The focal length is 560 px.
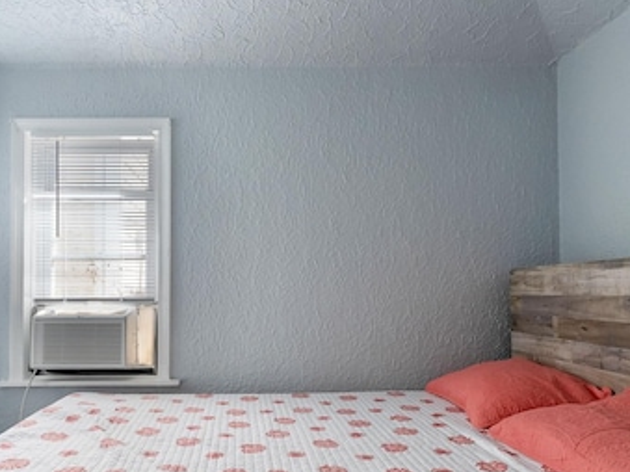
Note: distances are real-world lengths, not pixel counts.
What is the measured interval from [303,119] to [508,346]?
1424 mm

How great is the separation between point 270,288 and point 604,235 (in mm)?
1422

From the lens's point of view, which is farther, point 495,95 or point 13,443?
point 495,95

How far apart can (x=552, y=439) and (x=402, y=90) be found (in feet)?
5.85

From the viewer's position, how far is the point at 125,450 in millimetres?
1531

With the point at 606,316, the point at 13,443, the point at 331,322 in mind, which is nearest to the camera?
the point at 13,443

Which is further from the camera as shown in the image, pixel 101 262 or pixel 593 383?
pixel 101 262

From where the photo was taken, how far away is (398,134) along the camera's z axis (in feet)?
8.94

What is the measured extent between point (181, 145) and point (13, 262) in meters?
0.96

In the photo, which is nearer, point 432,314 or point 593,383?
point 593,383

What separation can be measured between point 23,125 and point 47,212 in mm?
415

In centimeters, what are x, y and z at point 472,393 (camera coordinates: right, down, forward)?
(56, 57, 203)

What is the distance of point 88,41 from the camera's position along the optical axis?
8.12 feet

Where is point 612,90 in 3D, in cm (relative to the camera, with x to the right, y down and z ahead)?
(117, -57, 244)

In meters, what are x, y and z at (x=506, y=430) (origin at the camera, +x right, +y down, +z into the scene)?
(0.57, 0.58, 1.67)

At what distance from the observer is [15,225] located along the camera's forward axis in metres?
2.50

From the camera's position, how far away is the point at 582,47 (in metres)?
2.66

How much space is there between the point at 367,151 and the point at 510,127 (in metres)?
0.69

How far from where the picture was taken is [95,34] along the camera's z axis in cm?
244

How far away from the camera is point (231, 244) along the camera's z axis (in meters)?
2.59

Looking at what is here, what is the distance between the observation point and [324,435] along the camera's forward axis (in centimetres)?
176

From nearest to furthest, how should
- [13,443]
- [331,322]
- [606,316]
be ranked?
[13,443] → [606,316] → [331,322]

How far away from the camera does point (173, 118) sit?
2638 millimetres
